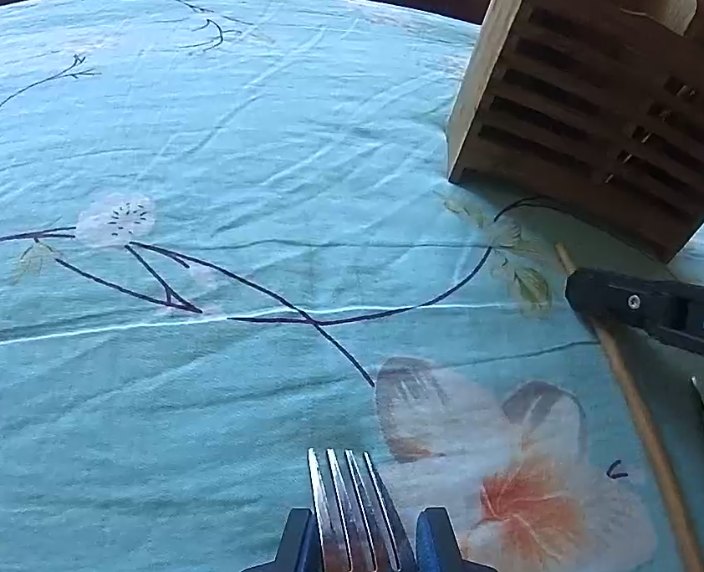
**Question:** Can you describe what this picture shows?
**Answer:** A gripper holds a metal fork over a teal floral tablecloth, with a slatted wooden holder and a thin wooden stick held by a black gripper-like part on the right.

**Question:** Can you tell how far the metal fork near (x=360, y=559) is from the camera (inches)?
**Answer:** 4.7

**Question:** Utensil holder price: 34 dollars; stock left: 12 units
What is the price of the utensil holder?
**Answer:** 34 dollars

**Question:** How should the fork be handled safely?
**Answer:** Grip it firmly by the handle and keep the tines pointed away from people.

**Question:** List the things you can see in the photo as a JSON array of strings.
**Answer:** ["metal fork", "teal floral tablecloth", "slatted wooden holder", "thin wooden stick", "gripper fingers", "black gripper-like part"]

